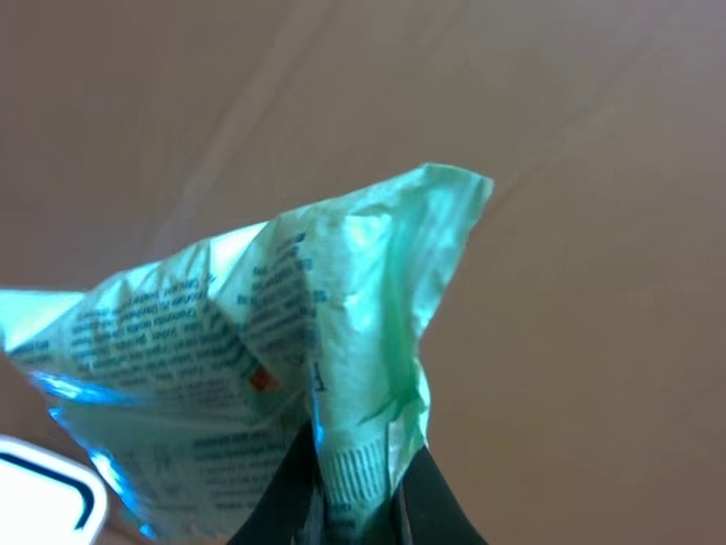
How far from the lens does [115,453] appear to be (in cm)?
11.7

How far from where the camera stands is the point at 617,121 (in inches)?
9.61

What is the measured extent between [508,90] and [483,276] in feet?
0.331

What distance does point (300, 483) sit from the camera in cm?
6.9

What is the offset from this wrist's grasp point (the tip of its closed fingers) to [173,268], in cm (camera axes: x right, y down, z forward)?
(-3.9, -3.5, 0.3)

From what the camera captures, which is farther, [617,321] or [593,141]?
[617,321]

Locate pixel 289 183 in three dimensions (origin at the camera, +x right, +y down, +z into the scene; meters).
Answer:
(-0.041, -0.049, 0.274)

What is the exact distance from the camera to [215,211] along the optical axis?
0.932 feet

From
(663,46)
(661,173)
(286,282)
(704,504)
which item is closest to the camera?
(286,282)

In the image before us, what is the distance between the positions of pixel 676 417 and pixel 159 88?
0.361 metres

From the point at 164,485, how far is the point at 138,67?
22.5 cm

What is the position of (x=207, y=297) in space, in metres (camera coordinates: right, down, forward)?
(-0.029, 0.005, 0.093)

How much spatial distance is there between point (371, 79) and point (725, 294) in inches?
8.99

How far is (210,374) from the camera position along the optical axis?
0.097 metres

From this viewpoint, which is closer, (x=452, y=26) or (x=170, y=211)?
(x=452, y=26)

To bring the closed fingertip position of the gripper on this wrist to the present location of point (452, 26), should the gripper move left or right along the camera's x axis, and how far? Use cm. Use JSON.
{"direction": "right", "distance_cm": 4.3}

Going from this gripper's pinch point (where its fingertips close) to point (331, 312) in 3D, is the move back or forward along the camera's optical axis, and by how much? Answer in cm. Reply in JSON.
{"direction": "back", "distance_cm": 2.2}

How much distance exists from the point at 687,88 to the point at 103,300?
26.8 centimetres

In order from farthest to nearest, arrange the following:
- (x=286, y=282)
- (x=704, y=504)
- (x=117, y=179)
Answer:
(x=704, y=504), (x=117, y=179), (x=286, y=282)

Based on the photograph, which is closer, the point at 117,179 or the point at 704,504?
the point at 117,179

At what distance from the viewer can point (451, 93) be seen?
0.247 metres

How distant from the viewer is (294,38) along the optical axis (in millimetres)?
245

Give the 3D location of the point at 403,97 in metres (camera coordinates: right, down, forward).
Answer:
(0.021, -0.089, 0.250)

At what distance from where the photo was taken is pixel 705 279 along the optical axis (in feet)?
0.882

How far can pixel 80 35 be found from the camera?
25.6 cm

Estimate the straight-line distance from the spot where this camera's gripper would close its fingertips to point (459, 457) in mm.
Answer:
262
